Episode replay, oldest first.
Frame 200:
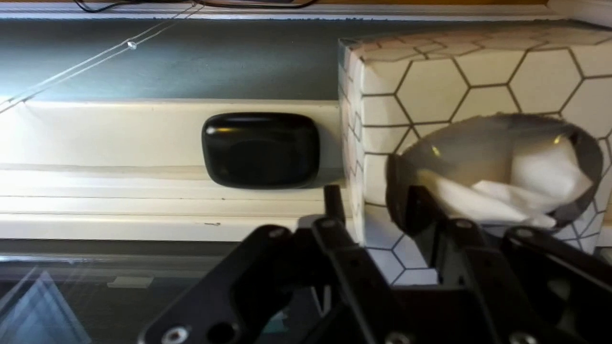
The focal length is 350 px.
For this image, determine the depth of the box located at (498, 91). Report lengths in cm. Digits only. 13.1
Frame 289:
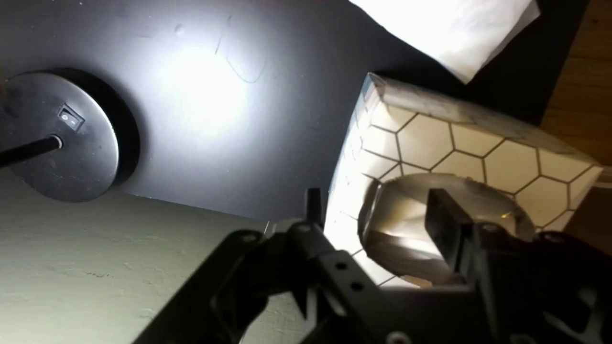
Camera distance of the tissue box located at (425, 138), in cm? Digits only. 16.7
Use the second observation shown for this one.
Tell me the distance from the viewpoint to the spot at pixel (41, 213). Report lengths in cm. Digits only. 48.9
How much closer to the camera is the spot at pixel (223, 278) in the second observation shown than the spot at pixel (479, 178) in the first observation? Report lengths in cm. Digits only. 5.5
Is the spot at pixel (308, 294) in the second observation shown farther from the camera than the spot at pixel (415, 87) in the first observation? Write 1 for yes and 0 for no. 0
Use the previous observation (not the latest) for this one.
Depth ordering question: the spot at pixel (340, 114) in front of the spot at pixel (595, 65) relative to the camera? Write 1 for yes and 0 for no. 0
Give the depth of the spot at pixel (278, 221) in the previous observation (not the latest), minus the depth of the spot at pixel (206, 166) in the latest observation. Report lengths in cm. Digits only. -7.4
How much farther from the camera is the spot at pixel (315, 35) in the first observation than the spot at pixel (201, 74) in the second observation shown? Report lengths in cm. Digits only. 43.0
